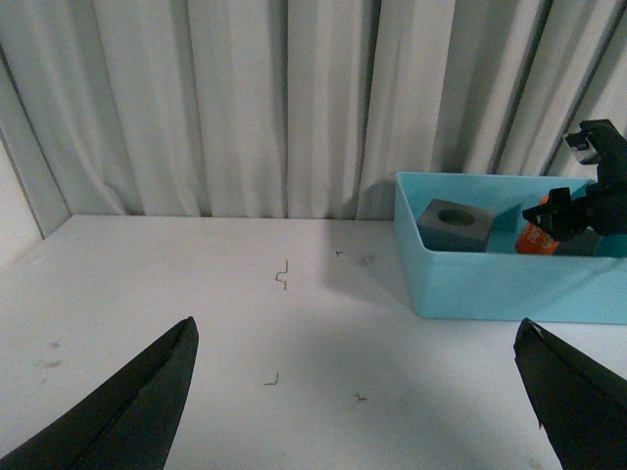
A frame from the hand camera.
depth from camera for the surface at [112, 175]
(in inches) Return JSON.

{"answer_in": 25.6}

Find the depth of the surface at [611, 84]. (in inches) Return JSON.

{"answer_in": 21.4}

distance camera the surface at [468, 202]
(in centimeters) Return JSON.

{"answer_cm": 63.2}

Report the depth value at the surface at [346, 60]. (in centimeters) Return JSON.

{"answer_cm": 53.8}

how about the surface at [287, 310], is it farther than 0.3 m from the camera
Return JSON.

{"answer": true}

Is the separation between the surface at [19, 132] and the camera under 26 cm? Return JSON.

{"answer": false}

